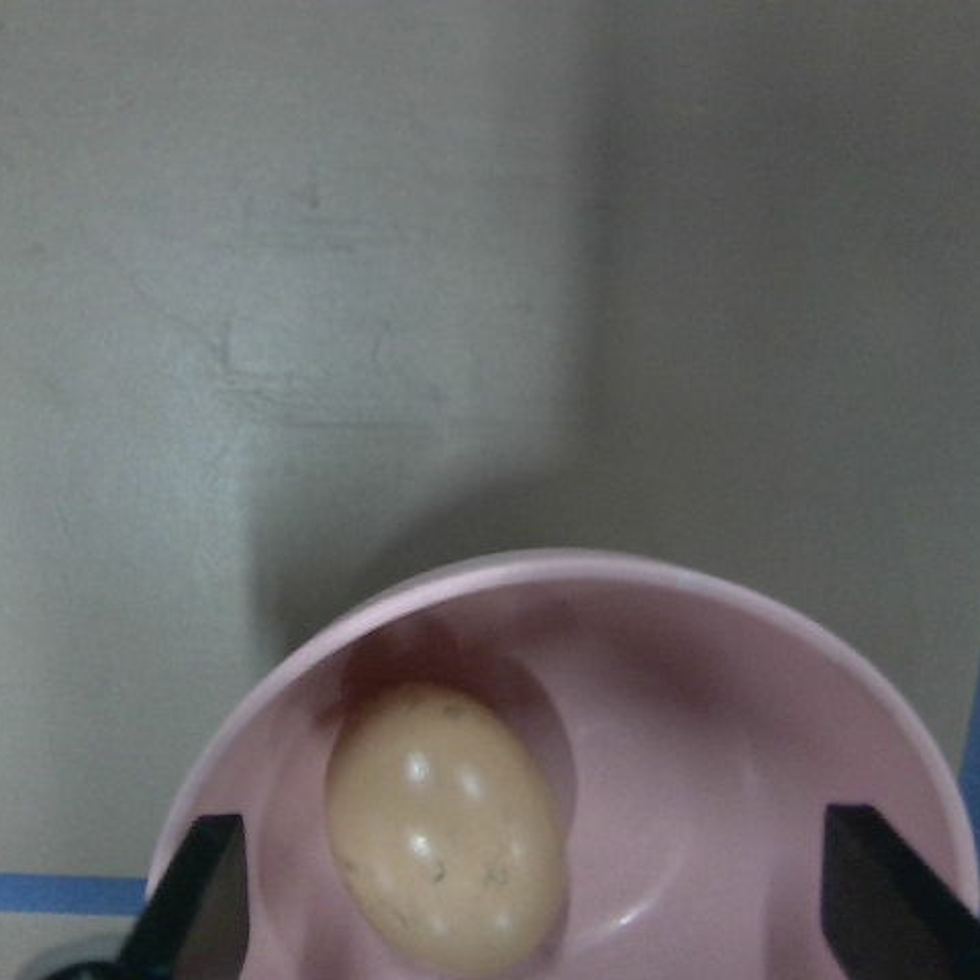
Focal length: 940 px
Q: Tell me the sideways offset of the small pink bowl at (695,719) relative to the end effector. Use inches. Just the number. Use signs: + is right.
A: 1.4
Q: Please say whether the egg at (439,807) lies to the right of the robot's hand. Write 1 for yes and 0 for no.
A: 0
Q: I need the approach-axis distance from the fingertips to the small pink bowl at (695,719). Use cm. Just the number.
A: 3.2
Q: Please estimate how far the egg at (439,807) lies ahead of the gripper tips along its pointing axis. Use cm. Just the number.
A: 0.8
